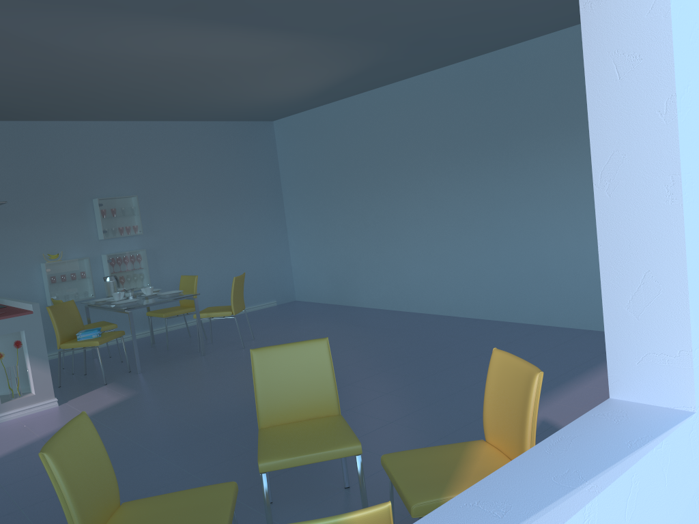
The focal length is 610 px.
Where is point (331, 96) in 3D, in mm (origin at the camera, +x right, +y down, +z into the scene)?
(-207, -1892, 6919)

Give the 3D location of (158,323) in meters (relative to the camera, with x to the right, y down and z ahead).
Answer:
(-2.27, 0.73, 7.20)

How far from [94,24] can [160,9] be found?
44 cm

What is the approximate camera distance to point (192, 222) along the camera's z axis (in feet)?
24.6

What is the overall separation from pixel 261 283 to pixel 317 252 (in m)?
0.89

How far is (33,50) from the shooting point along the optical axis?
3955mm

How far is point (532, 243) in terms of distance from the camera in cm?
533

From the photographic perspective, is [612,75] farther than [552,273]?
No

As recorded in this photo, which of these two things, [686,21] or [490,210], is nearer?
[686,21]

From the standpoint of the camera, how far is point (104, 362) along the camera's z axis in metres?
5.95

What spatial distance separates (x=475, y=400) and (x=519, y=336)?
159 centimetres

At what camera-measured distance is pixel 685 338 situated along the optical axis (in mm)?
1366

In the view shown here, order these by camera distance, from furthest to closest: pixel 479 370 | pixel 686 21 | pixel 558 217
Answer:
pixel 558 217 → pixel 479 370 → pixel 686 21

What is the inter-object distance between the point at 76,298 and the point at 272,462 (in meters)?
4.99

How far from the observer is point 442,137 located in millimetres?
6046

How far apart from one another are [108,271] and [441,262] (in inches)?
143

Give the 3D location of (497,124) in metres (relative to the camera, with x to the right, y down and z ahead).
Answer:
(1.36, -1.26, 5.56)

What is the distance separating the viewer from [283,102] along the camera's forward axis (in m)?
6.91

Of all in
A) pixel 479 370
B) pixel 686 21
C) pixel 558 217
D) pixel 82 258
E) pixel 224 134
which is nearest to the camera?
pixel 686 21

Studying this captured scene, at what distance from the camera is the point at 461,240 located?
5.97 metres

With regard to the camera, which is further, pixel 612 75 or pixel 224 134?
pixel 224 134

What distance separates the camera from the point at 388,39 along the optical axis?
15.5 ft

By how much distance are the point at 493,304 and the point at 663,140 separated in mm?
4543
